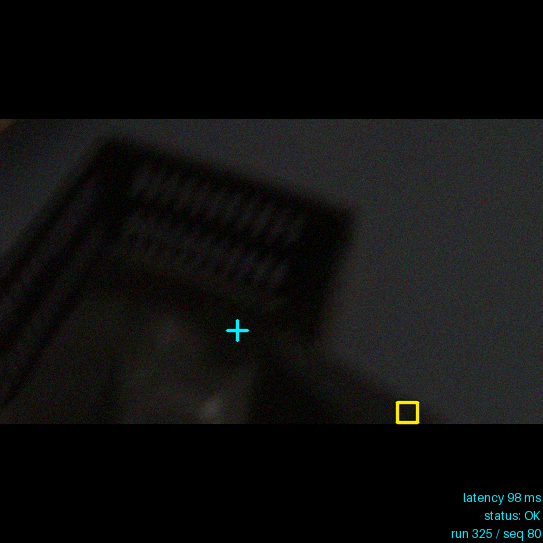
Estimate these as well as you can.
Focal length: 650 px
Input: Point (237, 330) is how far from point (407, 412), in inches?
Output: 8.1
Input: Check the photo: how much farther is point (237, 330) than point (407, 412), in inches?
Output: 8.0
